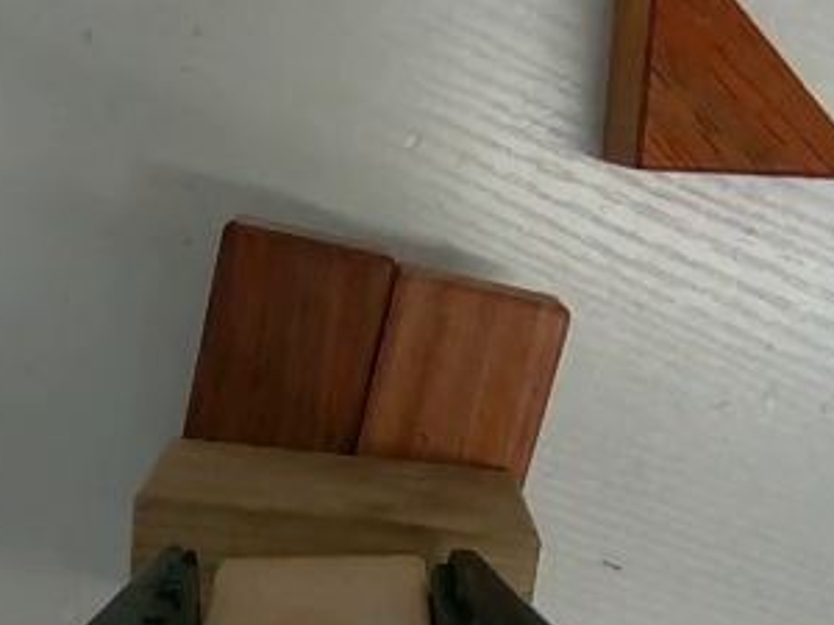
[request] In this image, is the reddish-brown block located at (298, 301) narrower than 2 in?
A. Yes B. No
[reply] A. Yes
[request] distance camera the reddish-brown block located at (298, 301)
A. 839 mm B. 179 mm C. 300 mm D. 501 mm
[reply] B. 179 mm
